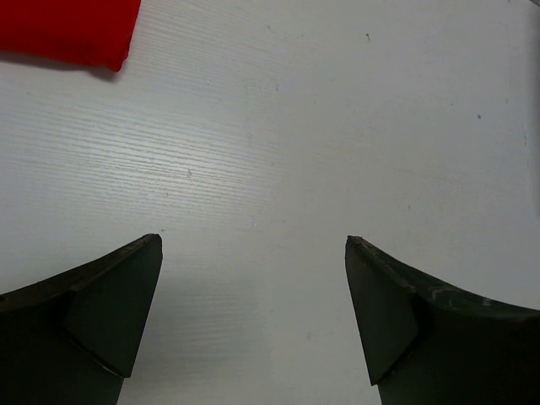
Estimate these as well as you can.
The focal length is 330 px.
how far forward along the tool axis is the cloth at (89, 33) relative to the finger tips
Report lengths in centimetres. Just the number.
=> 15.4
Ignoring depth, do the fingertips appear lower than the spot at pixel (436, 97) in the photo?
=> yes
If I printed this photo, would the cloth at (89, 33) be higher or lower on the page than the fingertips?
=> higher
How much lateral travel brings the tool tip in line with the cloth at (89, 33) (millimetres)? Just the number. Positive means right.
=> -117
